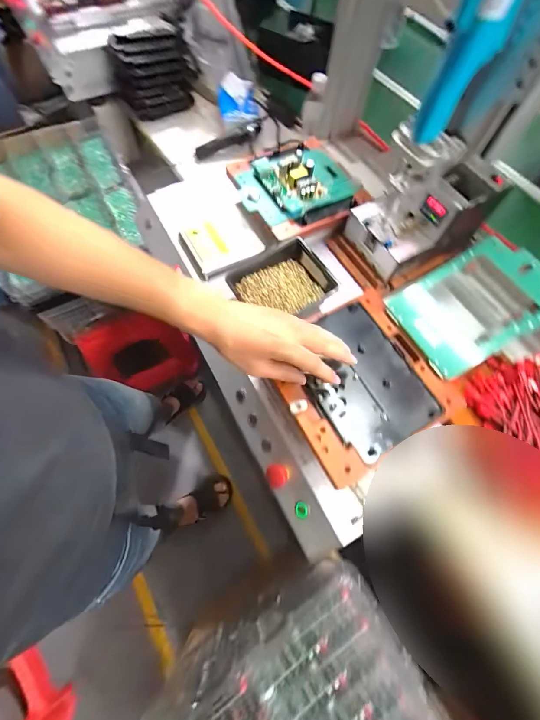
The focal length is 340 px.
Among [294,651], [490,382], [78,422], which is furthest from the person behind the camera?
[294,651]

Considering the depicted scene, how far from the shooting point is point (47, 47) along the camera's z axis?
853mm

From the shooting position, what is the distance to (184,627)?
3.710 feet

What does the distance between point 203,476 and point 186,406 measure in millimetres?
285

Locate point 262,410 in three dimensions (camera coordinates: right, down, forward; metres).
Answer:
(-0.009, 0.068, 0.484)

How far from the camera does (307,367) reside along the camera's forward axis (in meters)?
0.37

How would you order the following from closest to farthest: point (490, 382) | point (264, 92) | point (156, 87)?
point (490, 382), point (156, 87), point (264, 92)

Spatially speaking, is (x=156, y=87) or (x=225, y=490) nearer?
(x=156, y=87)

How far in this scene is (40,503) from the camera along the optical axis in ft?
0.97

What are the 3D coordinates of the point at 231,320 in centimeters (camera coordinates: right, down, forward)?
(-4.2, -4.4, 36.5)

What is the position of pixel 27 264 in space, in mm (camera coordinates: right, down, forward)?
(-243, -98, 339)

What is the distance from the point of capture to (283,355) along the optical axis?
0.36m

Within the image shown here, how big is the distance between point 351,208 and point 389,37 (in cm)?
104.5

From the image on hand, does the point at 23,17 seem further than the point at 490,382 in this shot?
Yes

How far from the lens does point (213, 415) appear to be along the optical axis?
144.9 centimetres

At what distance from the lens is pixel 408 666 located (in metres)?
0.52

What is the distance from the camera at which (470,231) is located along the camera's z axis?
56.5 cm

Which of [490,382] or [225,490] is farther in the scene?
[225,490]

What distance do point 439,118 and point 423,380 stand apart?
307 mm

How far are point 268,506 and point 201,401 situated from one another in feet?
1.59

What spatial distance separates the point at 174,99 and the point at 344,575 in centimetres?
122.4

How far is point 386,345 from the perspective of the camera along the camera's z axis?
1.495ft

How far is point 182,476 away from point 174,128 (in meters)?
1.15
